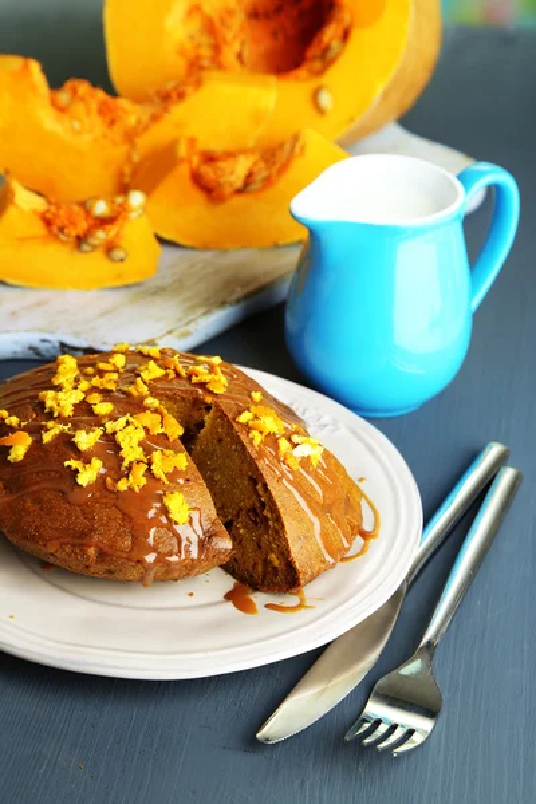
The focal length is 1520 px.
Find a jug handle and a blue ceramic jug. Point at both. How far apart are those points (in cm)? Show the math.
Jug handle: pixel (497, 224), depth ≈ 76.6 cm
Blue ceramic jug: pixel (390, 278), depth ≈ 70.2 cm
Difference in the image plane ≈ 6.8 cm
Depth difference = 76.6 − 70.2 = 6.4 cm
Distance = √(difference in the image plane² + depth difference²) = √(6.8² + 6.4²) = 9.3 cm
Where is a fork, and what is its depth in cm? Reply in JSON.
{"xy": [414, 678], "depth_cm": 59.9}
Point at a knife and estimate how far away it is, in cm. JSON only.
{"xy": [379, 623], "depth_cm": 61.5}
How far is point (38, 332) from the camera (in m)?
0.768
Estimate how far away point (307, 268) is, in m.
0.728
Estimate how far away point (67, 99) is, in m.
0.889
